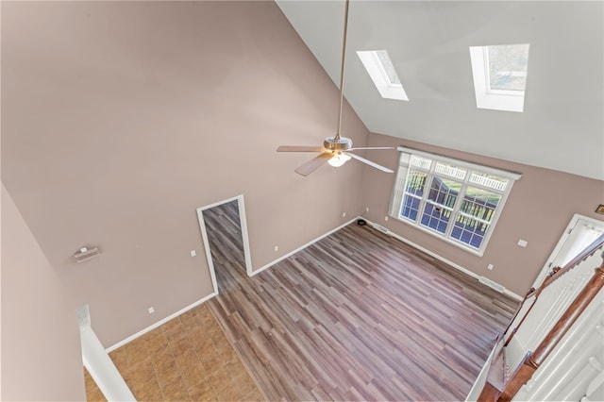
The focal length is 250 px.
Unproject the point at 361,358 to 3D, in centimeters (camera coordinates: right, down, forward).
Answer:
(96, 252, 397)

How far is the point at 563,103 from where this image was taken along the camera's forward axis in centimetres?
292

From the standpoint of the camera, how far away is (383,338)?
4281 mm

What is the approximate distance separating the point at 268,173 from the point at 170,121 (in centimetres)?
192

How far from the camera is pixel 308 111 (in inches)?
195

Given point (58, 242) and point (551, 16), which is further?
point (58, 242)

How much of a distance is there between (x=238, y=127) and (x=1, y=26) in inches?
98.4

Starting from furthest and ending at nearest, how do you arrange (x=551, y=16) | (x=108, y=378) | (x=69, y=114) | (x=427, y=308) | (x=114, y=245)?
(x=427, y=308)
(x=114, y=245)
(x=69, y=114)
(x=551, y=16)
(x=108, y=378)

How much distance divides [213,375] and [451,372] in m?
3.63

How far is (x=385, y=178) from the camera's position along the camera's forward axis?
6715mm

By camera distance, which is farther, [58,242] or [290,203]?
[290,203]

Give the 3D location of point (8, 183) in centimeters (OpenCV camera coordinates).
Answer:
(-307, -18, 259)

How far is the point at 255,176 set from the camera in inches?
182

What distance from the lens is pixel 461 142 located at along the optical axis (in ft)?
16.0

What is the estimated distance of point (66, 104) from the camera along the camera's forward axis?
2660mm

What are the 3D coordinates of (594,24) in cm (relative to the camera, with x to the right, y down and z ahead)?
(238, -144, 202)

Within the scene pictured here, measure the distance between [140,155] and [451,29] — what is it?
13.2 ft

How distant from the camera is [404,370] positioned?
382 cm

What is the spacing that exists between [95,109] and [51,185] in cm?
99

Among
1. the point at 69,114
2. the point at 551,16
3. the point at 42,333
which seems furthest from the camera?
the point at 69,114

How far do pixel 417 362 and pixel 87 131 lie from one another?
5562 mm

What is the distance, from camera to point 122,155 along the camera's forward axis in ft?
10.4

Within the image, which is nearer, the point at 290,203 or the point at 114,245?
the point at 114,245
